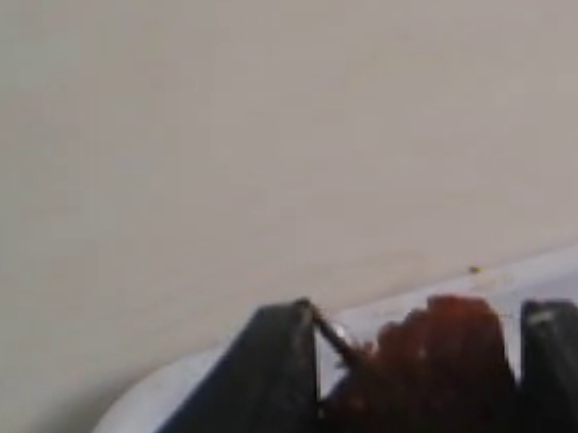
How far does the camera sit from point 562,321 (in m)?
0.109

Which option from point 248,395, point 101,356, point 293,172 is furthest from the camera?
point 293,172

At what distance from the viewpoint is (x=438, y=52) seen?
28.1 cm

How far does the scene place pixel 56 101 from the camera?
262 mm

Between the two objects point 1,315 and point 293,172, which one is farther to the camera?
point 293,172

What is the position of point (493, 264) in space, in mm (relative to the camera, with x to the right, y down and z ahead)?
(53, 13, 258)

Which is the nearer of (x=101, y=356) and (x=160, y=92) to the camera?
(x=101, y=356)

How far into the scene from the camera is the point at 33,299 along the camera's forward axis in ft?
0.802

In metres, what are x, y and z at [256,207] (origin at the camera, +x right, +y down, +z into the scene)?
(-0.008, -0.002, 0.258)

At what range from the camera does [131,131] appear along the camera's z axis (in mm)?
262

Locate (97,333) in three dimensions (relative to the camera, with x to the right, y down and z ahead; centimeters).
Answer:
(-4.4, 2.6, 24.3)

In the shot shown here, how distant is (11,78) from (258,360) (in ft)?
0.590

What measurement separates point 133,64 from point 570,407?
0.649 ft

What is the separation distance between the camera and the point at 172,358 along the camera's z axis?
24.3 centimetres

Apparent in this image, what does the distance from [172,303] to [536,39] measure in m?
0.129

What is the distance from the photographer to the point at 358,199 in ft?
0.861

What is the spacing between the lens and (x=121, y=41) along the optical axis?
27.0cm

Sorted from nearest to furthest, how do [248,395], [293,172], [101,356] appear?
[248,395] < [101,356] < [293,172]

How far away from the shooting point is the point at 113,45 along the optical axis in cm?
27.0

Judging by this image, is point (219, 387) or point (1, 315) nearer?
point (219, 387)

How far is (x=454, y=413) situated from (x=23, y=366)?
148 millimetres

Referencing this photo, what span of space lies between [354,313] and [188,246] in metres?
0.044

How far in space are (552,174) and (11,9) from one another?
0.151 meters
